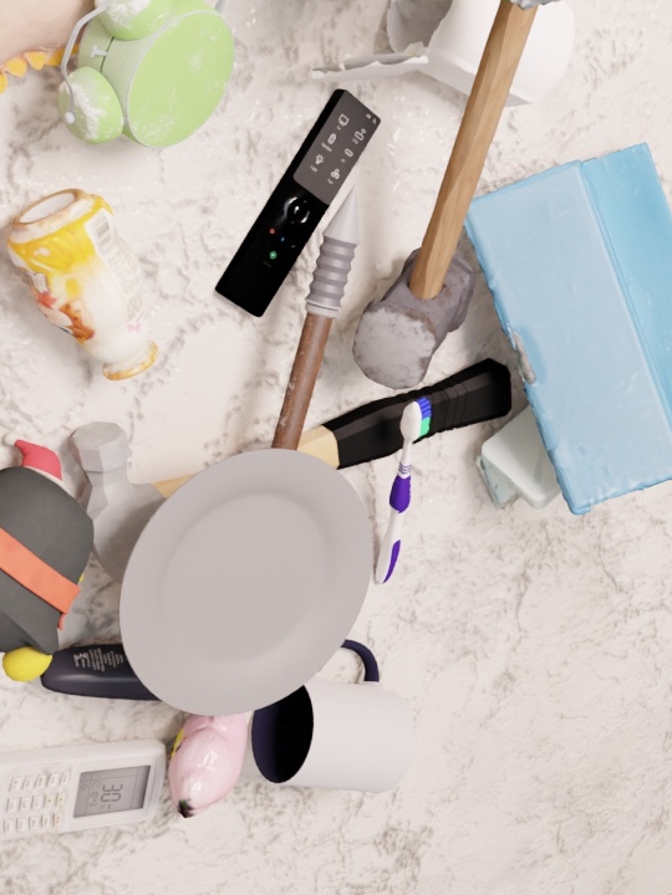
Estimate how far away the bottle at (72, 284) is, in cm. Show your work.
Endpoints: (42, 197), (132, 377)
True span ≈ 11.6 cm
Span in pixels = sqrt((132 - 42)^2 + (377 - 197)^2) = 201 px
Focal length ≈ 1140 px
Depth = focal length * true span / span in pixels = 1140 * 11.6 / 201 = 65.8 cm
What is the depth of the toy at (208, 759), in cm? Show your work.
Endpoints: (213, 716), (193, 815)
True span ≈ 7.2 cm
Span in pixels = sqrt((213 - 193)^2 + (815 - 716)^2) = 101 px
Depth = focal length * true span / span in pixels = 1140 * 7.2 / 101 = 81.3 cm
